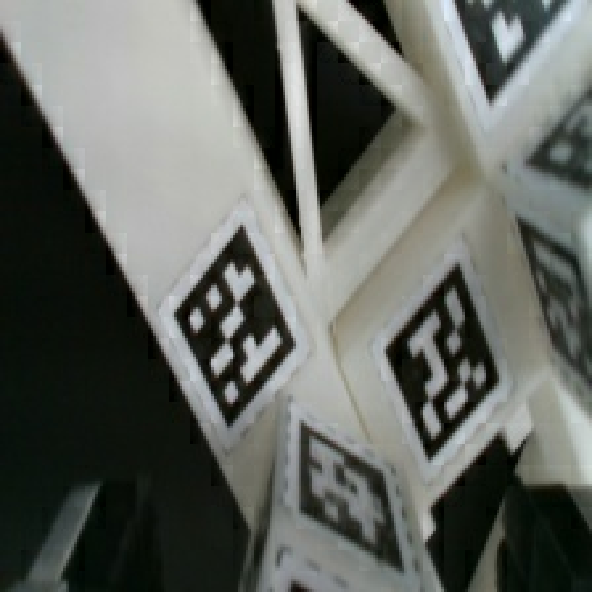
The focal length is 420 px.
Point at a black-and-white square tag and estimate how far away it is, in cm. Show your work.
Pixel: (233, 323)
Endpoints: (177, 350), (291, 302)
Apparent size = sqrt((291 - 177)^2 + (350 - 302)^2) = 124 px
Real size ≈ 2.7 cm
Distance = focal length * real size / apparent size = 420 * 2.7 / 124 = 9.1 cm
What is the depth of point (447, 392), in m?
0.101
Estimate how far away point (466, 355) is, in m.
0.100
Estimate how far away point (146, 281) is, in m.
0.094
